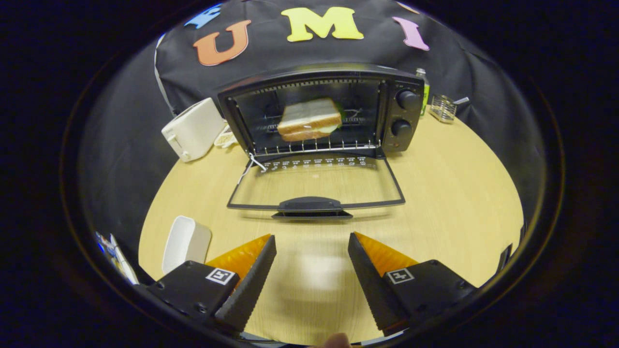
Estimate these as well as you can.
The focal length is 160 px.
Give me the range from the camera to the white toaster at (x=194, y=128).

about 32.3 cm

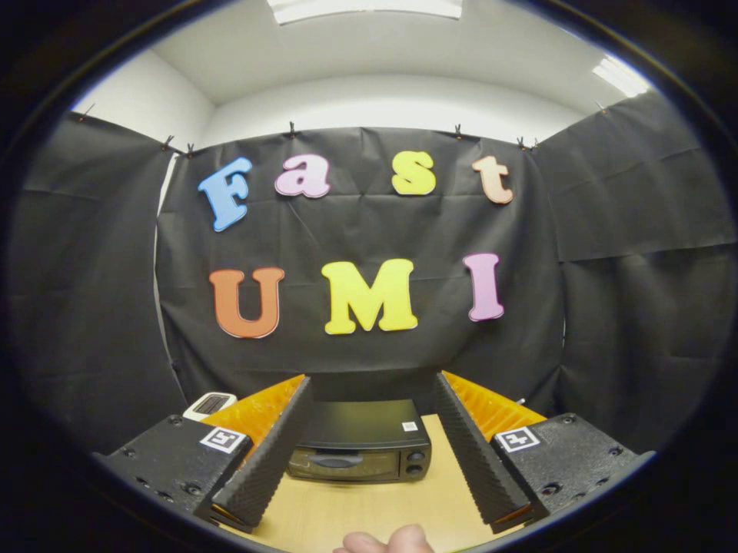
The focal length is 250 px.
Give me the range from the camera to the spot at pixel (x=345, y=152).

about 104.0 cm

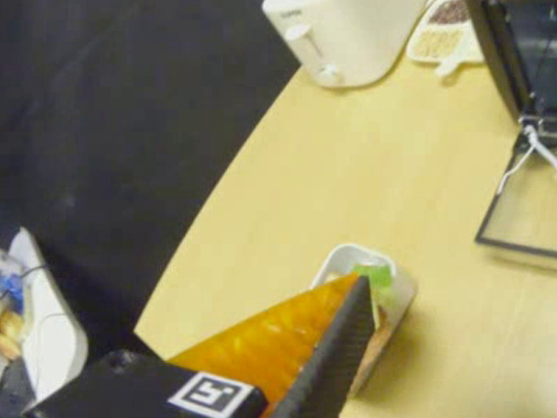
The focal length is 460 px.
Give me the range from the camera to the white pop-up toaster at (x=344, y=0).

about 43.3 cm

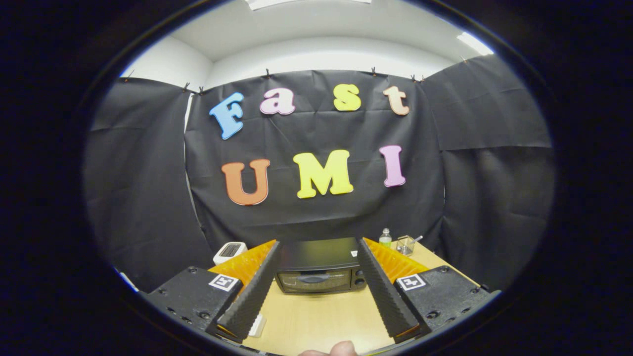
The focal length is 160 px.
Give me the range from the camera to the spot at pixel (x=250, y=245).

about 88.0 cm

